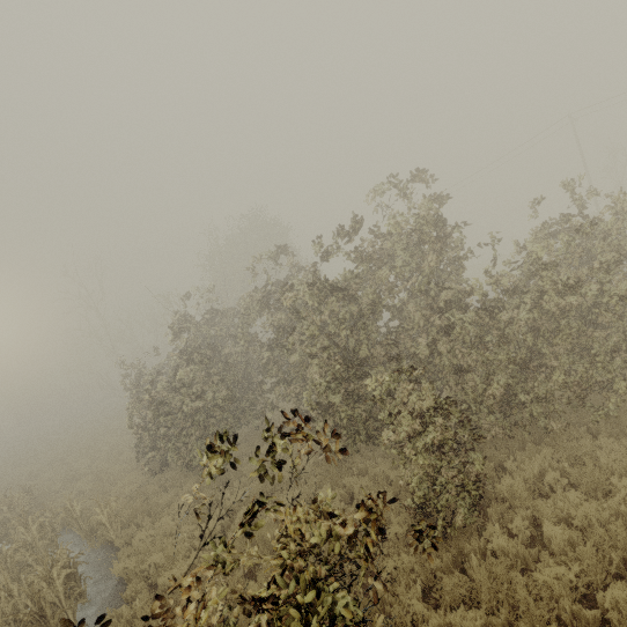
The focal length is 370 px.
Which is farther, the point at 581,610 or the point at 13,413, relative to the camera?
the point at 13,413

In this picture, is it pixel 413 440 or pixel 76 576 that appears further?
pixel 76 576

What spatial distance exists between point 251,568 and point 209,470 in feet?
24.9

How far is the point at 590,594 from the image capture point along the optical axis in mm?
5246

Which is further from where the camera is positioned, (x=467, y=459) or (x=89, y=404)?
(x=89, y=404)

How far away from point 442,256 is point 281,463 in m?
9.13

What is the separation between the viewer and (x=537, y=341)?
8.87 meters

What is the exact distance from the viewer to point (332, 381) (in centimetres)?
953

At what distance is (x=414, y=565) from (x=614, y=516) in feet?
10.3

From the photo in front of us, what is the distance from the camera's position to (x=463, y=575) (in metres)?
6.03

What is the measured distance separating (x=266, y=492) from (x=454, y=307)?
25.3ft

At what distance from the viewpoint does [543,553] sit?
235 inches

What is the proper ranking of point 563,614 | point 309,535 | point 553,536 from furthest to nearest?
point 553,536, point 563,614, point 309,535

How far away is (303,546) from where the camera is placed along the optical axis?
3.06m

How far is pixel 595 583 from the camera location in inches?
205

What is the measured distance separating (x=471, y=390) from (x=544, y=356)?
266 cm

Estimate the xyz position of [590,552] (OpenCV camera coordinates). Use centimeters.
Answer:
(393, 338, 518)

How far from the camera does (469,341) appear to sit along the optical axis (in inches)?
338

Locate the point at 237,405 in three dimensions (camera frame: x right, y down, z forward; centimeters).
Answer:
(-303, 372, 1534)

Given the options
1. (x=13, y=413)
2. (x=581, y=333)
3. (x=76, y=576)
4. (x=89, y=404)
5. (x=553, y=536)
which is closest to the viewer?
(x=553, y=536)

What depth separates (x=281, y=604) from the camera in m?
2.39

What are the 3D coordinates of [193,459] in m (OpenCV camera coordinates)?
(-4.02, 4.95, 12.93)
